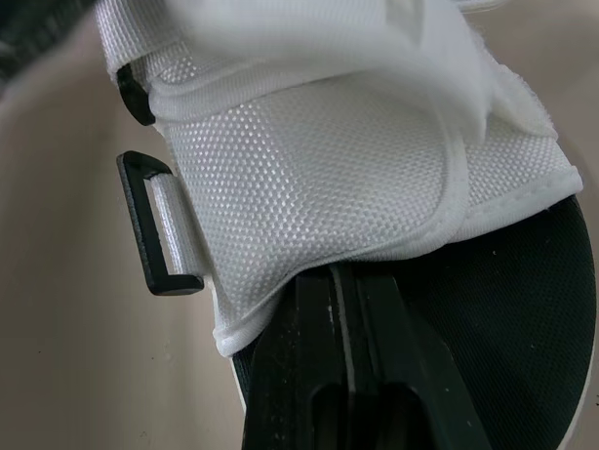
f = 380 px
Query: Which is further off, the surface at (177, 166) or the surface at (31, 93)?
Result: That's the surface at (31, 93).
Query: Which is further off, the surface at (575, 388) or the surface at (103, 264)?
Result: That's the surface at (103, 264).
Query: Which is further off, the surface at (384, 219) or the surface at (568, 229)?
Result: That's the surface at (568, 229).
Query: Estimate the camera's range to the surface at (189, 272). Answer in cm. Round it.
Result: About 9 centimeters from the camera.
